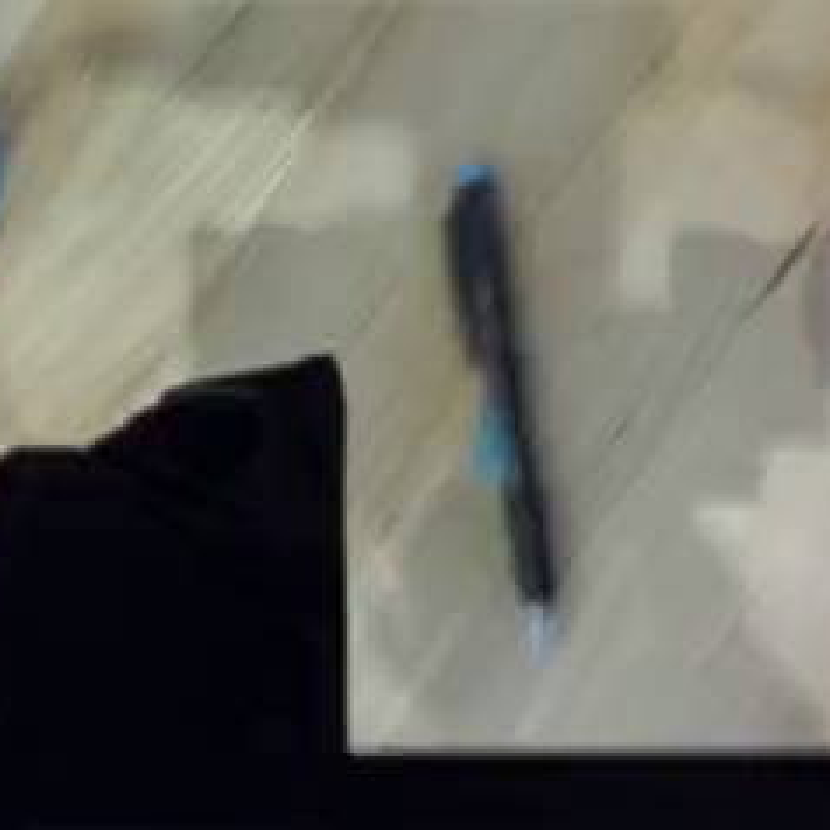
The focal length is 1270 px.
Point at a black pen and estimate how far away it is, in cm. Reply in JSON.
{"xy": [474, 208], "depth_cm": 37.3}
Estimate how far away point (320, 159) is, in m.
0.385
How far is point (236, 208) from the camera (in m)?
0.387
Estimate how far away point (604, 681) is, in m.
0.384
